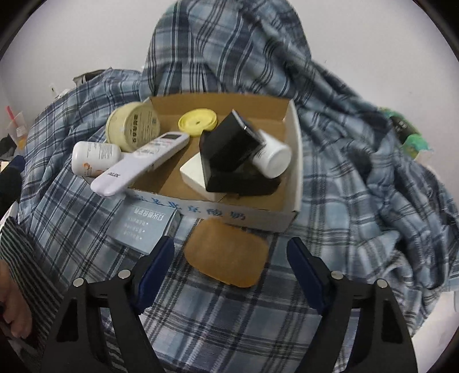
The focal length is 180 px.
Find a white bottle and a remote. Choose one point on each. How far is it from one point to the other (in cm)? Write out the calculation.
White bottle: pixel (273, 158), depth ≈ 14.0 cm
Remote: pixel (149, 157), depth ≈ 16.3 cm
Gap across the image ≈ 11.7 cm
Depth gap = 16.3 - 14.0 = 2.3 cm
Straight-line distance = √(gap across the image² + depth gap²) = √(11.7² + 2.3²) = 11.9 cm
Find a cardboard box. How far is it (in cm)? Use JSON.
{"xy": [163, 187], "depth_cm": 18.8}
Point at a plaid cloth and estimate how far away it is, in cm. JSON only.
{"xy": [376, 215], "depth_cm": 14.8}
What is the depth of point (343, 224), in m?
0.133
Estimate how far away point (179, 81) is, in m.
0.234
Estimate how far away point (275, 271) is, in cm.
13.2
